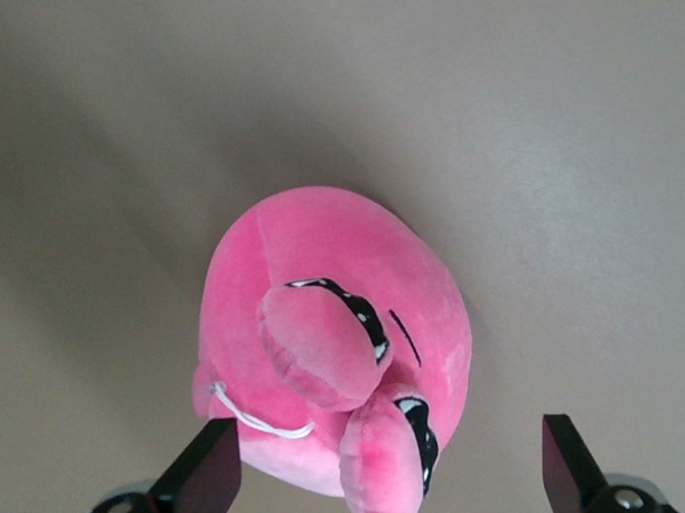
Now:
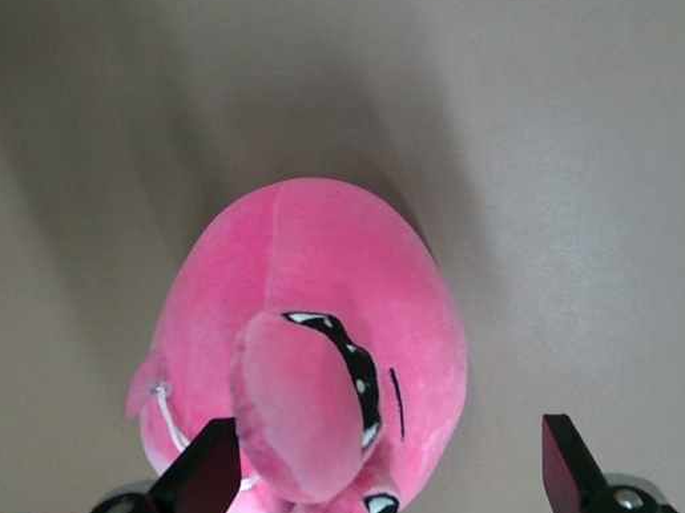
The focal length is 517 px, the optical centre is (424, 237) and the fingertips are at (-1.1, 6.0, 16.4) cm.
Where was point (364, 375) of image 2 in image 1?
[363, 310]
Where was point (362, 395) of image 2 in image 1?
[365, 322]
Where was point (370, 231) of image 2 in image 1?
[340, 213]
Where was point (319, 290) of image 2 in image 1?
[312, 266]
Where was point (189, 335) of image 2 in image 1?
[225, 339]
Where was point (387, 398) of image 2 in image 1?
[393, 331]
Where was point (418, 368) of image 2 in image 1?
[413, 305]
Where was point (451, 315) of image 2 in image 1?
[430, 258]
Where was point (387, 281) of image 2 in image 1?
[365, 244]
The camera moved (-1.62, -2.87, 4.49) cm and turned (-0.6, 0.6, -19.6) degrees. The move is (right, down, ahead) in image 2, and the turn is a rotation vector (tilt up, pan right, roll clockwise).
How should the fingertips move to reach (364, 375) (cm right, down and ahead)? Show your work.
Match in image 1: (363, 310)
Lens distortion: small
Without the rotation = (363, 310) rotated by (0.6, -0.6, 19.6) degrees = (338, 279)
Parallax in y = 279 - 375 = -96 px
Pixels from centre = 279 - 237 = 42 px
Depth = (focal length * move down - pixels from centre * move ahead) / parallax = (517 * (-2.87) - 42 * 4.49) / (-96) = (-1483.79 - 188.58) / (-96) = -1672.37 / (-96) = 17.4 cm
Right of the camera = (x - centre x) * depth / focal length = (364 - 424) * 17.4 / 517 = -2.0 cm
Down from the camera = (y - centre y) * depth / focal length = (375 - 237) * 17.4 / 517 = 4.6 cm
From the fingertips = (right, down, depth) - fingertips = (-2.0, 4.6, 17.4) - (-1.1, 6.0, 16.4) = (-0.9, -1.4, 1.0) cm
Would the fingertips close on that exact spot? maybe
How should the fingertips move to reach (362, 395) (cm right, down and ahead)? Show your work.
Match in image 1: (365, 322)
Lens distortion: small
Without the rotation = (365, 322) rotated by (0.6, -0.6, 19.6) degrees = (336, 291)
Parallax in y = 291 - 395 = -104 px
Pixels from centre = 291 - 237 = 54 px
Depth = (focal length * move down - pixels from centre * move ahead) / parallax = (517 * (-2.87) - 54 * 4.49) / (-104) = (-1483.79 - 242.46) / (-104) = -1726.25 / (-104) = 16.6 cm
Right of the camera = (x - centre x) * depth / focal length = (362 - 424) * 16.6 / 517 = -2.0 cm
Down from the camera = (y - centre y) * depth / focal length = (395 - 237) * 16.6 / 517 = 5.1 cm
From the fingertips = (right, down, depth) - fingertips = (-2.0, 5.1, 16.6) - (-1.1, 6.0, 16.4) = (-0.9, -0.9, 0.2) cm
Would the fingertips close on that exact spot? yes
